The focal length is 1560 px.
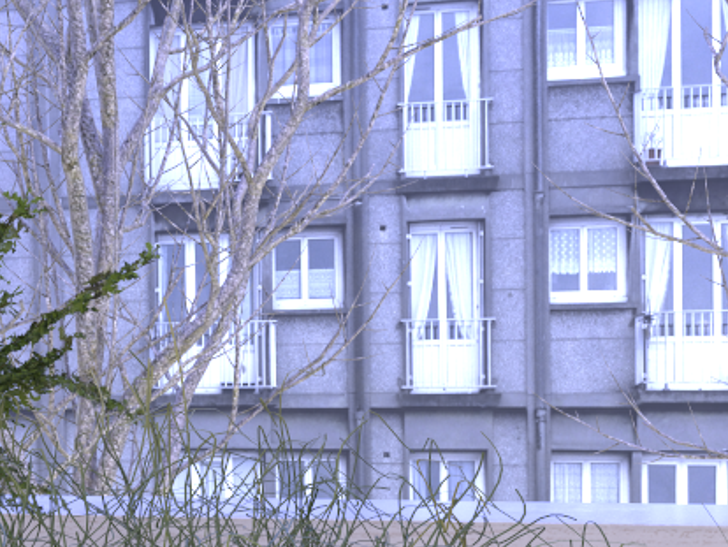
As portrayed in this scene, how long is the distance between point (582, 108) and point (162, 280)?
1416 mm

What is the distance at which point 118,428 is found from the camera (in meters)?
3.23

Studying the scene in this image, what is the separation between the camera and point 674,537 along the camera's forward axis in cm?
124

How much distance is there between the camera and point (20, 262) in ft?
16.7

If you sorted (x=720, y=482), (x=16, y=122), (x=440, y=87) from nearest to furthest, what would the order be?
(x=16, y=122) < (x=720, y=482) < (x=440, y=87)

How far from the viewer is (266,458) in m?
4.83

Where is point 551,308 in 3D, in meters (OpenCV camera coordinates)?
(0.55, 0.10, 4.61)

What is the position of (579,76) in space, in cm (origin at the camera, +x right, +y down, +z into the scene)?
(63, -57, 462)

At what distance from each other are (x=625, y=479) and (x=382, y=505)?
3.20 meters

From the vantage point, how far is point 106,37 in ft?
9.72

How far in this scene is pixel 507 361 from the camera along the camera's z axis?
182 inches

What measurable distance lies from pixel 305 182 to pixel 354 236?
0.76 feet

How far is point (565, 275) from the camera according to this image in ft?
15.1

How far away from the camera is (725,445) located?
4444 mm

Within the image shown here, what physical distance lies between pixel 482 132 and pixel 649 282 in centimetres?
67

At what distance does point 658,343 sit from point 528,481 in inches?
21.9

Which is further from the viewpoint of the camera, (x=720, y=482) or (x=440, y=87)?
(x=440, y=87)

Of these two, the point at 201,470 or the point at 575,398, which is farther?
the point at 201,470

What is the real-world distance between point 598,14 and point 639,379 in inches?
41.9

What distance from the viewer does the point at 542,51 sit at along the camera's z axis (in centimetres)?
465

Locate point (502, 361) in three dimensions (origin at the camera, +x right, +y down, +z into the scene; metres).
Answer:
(0.41, 0.26, 4.64)

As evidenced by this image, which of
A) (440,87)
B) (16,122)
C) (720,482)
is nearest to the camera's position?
(16,122)

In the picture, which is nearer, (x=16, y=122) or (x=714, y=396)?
(x=16, y=122)
